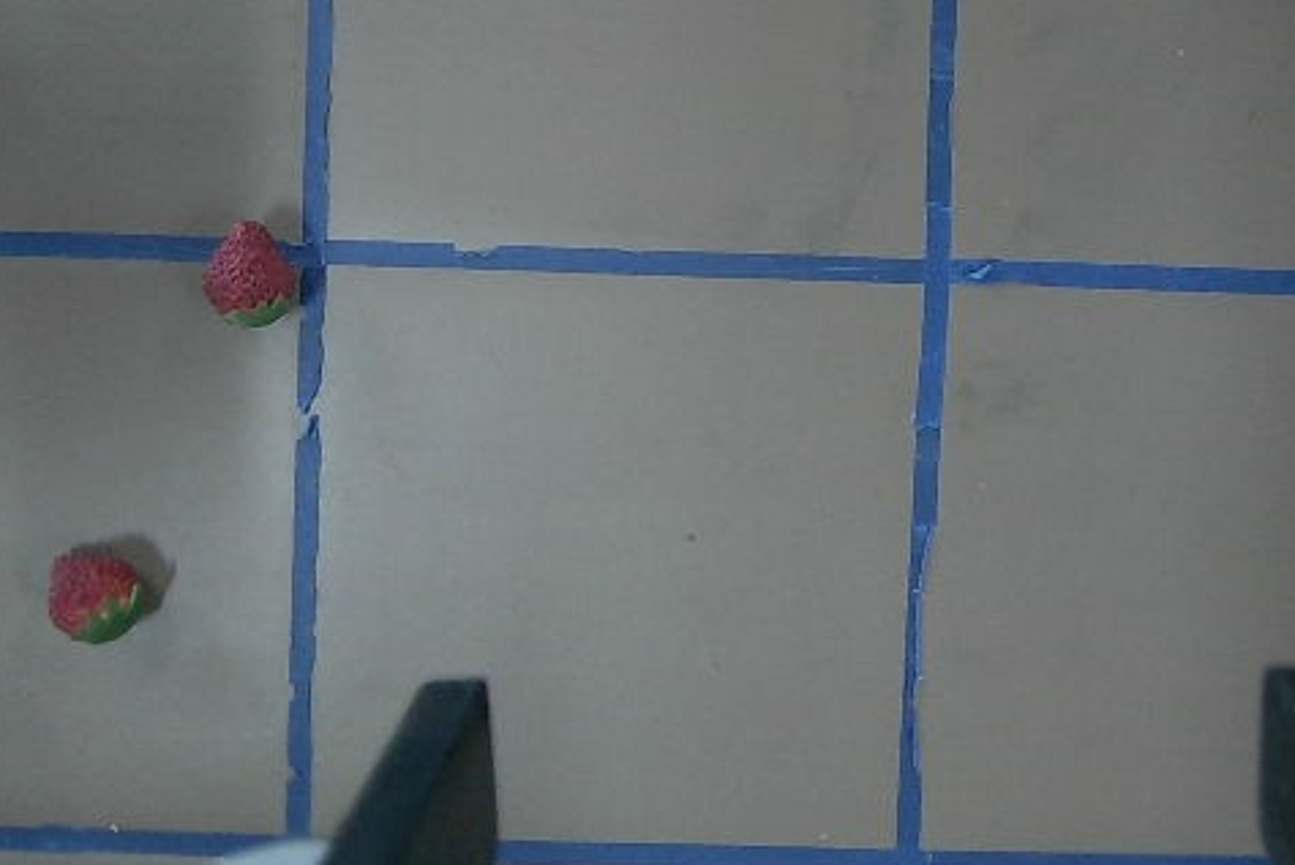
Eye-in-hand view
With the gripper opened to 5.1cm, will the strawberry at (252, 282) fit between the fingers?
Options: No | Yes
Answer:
Yes
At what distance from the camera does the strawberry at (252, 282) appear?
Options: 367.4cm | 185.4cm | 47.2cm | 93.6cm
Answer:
47.2cm
